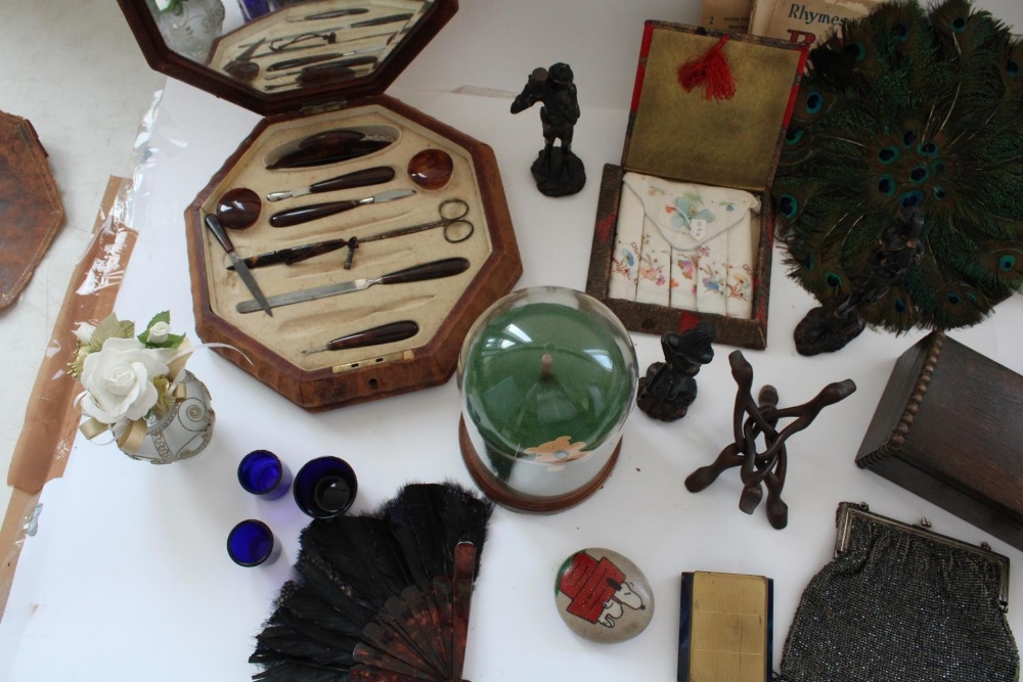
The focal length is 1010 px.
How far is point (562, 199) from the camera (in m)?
0.78
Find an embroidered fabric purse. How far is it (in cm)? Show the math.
Location: (684, 245)
Endpoints: (618, 217), (752, 274)
Size in the image = sqrt((752 - 618)^2 + (274 - 217)^2) = 146 px
Real size ≈ 10.8 cm
Depth = focal length * real size / size in the image = 1010 * 10.8 / 146 = 74.7 cm
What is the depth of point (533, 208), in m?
0.77
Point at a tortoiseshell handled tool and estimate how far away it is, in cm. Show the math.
Location: (364, 284)
Endpoints: (235, 309), (469, 262)
Size in the image = sqrt((469 - 235)^2 + (309 - 262)^2) = 239 px
Real size ≈ 16.7 cm
Depth = focal length * real size / size in the image = 1010 * 16.7 / 239 = 70.6 cm
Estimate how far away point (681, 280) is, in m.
0.74
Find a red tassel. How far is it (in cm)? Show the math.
Location: (709, 73)
Endpoints: (683, 87), (727, 63)
Size in the image = sqrt((727 - 683)^2 + (87 - 63)^2) = 50 px
Real size ≈ 3.6 cm
Depth = focal length * real size / size in the image = 1010 * 3.6 / 50 = 72.7 cm
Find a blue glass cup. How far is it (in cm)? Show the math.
Location: (325, 487)
Endpoints: (295, 502), (354, 472)
Size in the image = sqrt((354 - 295)^2 + (502 - 472)^2) = 66 px
Real size ≈ 4.3 cm
Depth = focal length * real size / size in the image = 1010 * 4.3 / 66 = 65.8 cm
